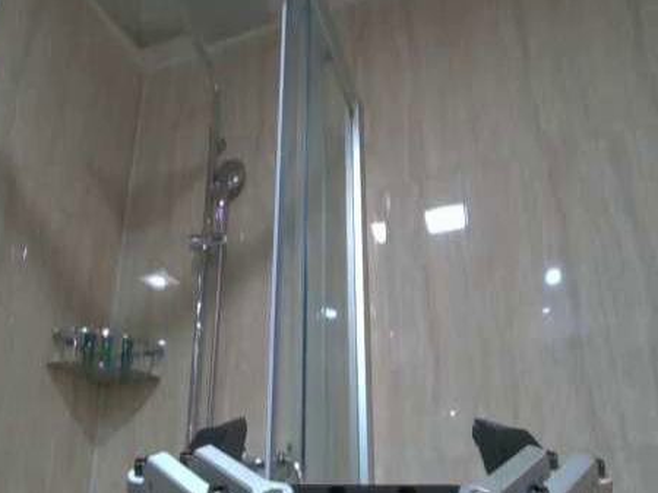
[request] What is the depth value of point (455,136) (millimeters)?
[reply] It's 1392 mm away.
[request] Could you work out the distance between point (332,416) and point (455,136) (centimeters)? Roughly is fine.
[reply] Just about 73 cm.
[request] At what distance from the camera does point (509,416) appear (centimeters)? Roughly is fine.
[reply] Approximately 112 cm.
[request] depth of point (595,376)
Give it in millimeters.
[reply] Roughly 1091 mm.
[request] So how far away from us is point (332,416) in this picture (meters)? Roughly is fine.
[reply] Roughly 1.03 m.
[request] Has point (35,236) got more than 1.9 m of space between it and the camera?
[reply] No
